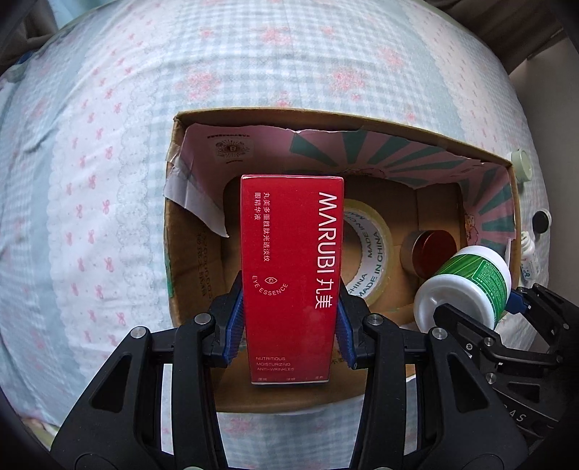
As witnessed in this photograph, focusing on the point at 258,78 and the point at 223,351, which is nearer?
the point at 223,351

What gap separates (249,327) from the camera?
0.280 ft

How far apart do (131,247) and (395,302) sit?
27.4 cm

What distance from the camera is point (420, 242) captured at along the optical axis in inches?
7.22

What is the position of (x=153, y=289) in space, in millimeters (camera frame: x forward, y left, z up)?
(176, 128, -64)

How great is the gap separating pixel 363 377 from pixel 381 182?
17.7 centimetres

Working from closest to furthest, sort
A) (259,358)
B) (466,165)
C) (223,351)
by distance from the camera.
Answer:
(223,351) < (259,358) < (466,165)

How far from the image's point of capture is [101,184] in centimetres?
17.0

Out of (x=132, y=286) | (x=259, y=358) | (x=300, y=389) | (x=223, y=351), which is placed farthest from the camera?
(x=132, y=286)

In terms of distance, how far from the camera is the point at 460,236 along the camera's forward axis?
22.7cm

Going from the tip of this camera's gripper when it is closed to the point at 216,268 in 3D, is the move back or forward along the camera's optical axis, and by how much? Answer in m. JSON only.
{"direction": "forward", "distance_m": 0.028}

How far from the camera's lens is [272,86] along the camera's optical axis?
0.662 ft

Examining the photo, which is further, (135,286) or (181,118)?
(135,286)

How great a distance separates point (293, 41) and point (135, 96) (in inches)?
7.88

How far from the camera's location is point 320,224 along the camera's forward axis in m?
0.08

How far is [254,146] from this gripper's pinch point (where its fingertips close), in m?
0.08

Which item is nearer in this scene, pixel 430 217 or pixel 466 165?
pixel 466 165

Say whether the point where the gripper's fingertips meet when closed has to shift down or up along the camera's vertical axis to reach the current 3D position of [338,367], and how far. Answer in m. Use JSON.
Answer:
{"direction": "down", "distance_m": 0.066}

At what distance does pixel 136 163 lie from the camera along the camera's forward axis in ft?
0.58

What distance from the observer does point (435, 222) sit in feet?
0.72

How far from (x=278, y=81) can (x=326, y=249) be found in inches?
7.92

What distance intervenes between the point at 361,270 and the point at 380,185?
0.283 feet

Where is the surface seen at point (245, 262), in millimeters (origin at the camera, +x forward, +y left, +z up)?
(84, 17, -16)

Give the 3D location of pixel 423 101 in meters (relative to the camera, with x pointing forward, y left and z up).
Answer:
(0.231, -0.184, 0.165)

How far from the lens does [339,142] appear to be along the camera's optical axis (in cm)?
13.2

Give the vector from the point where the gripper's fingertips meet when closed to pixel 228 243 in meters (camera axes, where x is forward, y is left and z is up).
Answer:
(0.052, 0.051, 0.016)

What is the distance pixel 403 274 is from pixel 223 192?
0.648 ft
